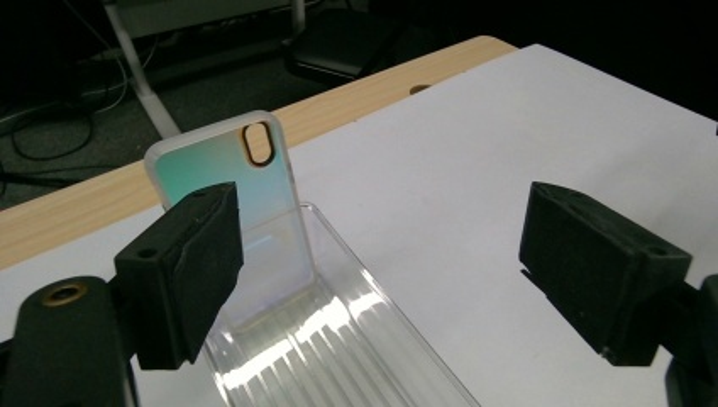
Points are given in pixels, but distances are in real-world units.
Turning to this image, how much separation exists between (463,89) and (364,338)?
37.4cm

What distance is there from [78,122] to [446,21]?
4.632ft

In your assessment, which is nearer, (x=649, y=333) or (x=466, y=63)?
(x=649, y=333)

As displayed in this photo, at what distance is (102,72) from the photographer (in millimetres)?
1608

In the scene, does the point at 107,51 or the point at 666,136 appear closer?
the point at 666,136

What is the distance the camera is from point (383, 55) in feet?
2.802

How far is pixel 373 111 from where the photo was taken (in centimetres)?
49.2

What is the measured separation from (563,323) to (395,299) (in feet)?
0.431

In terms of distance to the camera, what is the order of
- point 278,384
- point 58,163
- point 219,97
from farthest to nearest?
point 219,97 > point 58,163 > point 278,384

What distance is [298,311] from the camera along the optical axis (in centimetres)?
27.8

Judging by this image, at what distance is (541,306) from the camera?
29.3 centimetres

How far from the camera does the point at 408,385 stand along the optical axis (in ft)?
0.813

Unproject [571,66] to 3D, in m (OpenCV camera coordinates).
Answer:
(0.330, -0.212, 0.567)

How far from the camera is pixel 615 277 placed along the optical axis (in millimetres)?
72

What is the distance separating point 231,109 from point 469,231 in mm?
1376

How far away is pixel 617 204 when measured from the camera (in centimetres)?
37.4

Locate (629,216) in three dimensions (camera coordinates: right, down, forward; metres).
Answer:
(0.270, 0.012, 0.364)

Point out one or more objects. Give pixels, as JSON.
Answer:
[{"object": "case", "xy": [229, 175]}]
